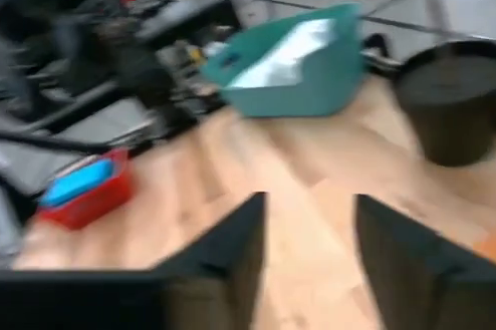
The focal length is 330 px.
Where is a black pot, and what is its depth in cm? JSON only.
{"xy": [453, 115], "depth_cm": 30.3}
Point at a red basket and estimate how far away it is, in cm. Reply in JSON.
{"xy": [93, 204], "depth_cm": 55.5}
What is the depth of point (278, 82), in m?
0.560
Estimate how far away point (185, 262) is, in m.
0.062
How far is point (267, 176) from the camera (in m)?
0.479
